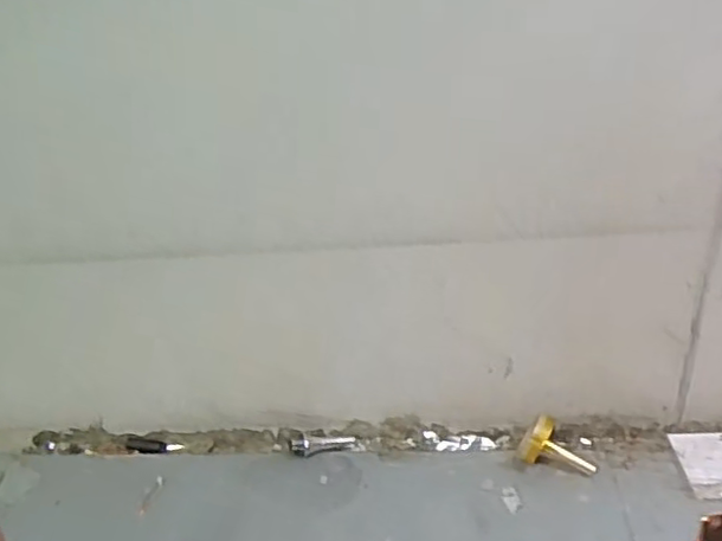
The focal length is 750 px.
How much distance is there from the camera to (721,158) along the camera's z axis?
74.0 cm

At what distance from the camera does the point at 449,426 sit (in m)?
0.94

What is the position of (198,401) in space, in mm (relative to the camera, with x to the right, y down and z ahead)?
(-217, 175, 971)

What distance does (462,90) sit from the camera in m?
0.73

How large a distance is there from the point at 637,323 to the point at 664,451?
6.53 inches

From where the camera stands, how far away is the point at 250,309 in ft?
2.86

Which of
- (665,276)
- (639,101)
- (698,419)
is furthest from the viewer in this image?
(698,419)

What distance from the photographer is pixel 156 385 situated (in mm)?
962

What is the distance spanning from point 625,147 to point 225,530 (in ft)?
1.91

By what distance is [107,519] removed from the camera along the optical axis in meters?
0.85

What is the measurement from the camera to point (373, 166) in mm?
754

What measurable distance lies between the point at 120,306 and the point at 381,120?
386mm

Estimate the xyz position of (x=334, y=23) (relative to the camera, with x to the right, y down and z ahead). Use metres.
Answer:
(-0.025, -0.219, 0.693)

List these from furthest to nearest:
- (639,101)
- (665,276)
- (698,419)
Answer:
(698,419), (665,276), (639,101)

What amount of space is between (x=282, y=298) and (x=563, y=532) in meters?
0.40

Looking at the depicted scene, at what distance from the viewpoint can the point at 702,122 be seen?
72.1cm

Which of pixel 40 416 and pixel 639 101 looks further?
pixel 40 416

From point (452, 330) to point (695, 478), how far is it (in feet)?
1.04

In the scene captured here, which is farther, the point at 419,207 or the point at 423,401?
the point at 423,401

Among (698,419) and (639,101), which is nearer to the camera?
(639,101)

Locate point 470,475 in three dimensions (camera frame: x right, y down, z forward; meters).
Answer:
(0.128, 0.243, 0.870)

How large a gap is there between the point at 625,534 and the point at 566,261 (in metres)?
0.29

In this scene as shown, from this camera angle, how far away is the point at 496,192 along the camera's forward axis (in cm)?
77.4
